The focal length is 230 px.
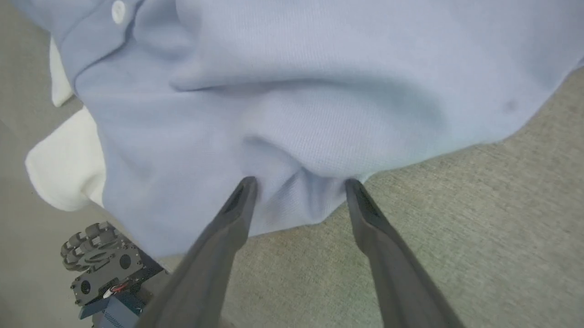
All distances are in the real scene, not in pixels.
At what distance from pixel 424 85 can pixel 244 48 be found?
7.4 cm

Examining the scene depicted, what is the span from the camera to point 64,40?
0.156 meters

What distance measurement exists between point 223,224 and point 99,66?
6.16 inches

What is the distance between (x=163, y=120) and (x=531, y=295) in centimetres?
19.8

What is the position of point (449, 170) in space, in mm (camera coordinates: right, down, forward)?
(74, 4, 105)

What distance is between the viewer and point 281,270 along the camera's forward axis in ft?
0.404

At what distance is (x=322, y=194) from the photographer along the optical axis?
11.0 cm

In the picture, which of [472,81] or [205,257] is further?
[472,81]

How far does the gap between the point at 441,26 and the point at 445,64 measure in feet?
0.052

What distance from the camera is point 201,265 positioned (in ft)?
0.209

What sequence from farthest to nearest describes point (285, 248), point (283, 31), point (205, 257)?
point (285, 248)
point (283, 31)
point (205, 257)

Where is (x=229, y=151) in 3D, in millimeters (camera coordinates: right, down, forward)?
(-34, -6, 119)

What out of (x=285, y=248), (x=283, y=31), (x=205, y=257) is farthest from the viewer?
(x=285, y=248)

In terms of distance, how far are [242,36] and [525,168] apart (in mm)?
137

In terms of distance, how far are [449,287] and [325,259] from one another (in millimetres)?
58

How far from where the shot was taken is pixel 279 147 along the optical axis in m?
0.098

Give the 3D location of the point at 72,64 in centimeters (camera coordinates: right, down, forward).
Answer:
(-15.6, -7.0, 15.1)

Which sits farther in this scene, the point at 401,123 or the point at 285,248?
the point at 285,248

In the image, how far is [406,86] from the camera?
8.8cm

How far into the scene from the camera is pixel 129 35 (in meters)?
0.146

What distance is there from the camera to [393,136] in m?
0.093

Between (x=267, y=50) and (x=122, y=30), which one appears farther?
(x=122, y=30)

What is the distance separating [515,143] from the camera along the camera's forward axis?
0.100 meters
